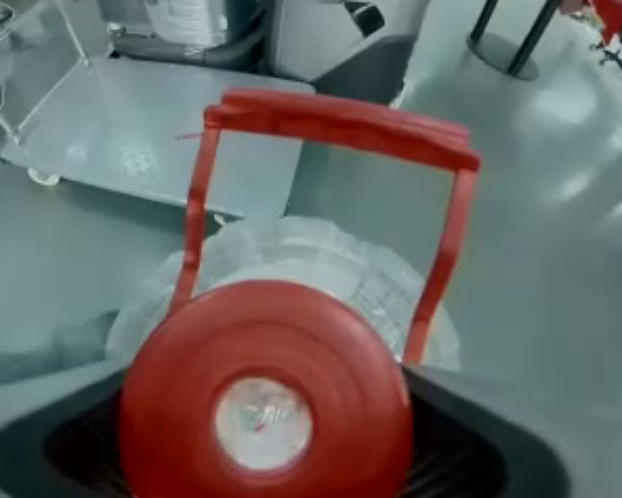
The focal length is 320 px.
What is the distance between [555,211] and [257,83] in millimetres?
1433

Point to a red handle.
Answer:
(330,129)

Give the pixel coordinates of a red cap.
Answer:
(261, 421)

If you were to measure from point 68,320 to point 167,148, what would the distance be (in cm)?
63.5

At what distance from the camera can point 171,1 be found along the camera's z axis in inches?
35.77

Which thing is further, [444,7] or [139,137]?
[444,7]

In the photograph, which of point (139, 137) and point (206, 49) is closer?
point (139, 137)

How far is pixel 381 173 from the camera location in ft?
3.99

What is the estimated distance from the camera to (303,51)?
102.3 cm

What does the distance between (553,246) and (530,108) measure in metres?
0.96

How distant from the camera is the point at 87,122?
35.73 inches

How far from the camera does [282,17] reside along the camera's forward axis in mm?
931

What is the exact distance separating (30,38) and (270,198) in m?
1.06

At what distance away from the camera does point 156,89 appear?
102.1cm

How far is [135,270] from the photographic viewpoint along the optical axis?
2.998ft

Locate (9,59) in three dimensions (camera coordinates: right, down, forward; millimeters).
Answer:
(-997, -615, 658)

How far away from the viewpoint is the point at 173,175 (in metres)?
0.87

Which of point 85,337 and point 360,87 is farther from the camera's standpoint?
point 360,87

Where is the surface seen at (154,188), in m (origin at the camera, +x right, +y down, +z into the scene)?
(-0.457, -0.173, 0.839)
